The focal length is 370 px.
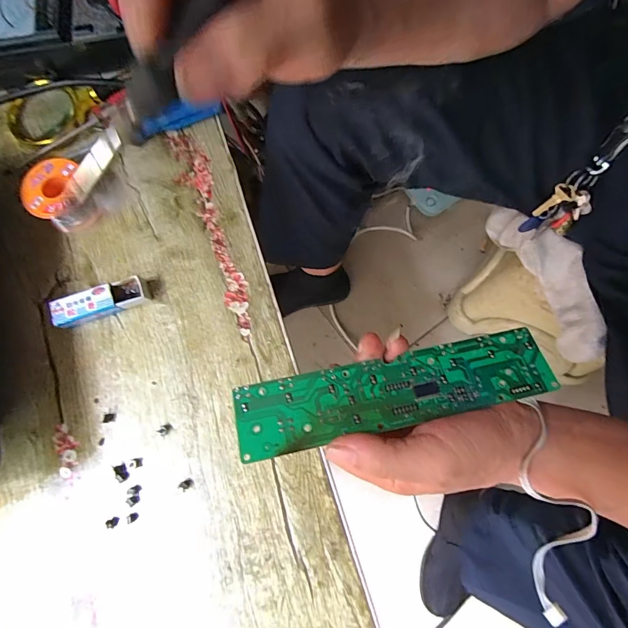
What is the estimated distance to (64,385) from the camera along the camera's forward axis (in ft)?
0.98

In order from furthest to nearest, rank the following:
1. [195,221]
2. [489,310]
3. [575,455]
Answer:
[489,310] → [195,221] → [575,455]

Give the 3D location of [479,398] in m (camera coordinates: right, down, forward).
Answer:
(0.107, 0.054, 0.236)

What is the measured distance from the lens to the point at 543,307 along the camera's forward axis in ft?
1.95

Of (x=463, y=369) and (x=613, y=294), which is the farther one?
(x=613, y=294)

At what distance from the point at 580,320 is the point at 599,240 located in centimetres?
10.9

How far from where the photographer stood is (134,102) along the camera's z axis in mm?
153

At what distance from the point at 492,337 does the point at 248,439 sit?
178 mm

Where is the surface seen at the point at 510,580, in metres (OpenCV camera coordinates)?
(0.238, 0.322, 0.442)

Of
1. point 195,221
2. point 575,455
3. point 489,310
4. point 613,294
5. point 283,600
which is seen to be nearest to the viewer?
point 575,455

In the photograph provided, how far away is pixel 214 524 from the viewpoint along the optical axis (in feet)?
0.89

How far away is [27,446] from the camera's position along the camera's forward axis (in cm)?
28.7

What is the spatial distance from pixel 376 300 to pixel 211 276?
53.0 centimetres

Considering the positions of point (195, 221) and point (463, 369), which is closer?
point (463, 369)

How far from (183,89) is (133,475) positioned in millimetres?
266

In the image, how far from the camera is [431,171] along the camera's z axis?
380mm

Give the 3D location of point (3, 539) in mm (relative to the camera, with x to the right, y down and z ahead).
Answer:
(-235, 170, 276)

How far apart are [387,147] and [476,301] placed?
448 mm

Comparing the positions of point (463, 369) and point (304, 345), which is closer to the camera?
point (463, 369)

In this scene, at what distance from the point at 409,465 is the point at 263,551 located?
14.4cm

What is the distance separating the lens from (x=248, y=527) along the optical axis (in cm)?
27.2

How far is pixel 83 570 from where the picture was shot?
269 millimetres

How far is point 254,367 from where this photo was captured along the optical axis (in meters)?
0.29
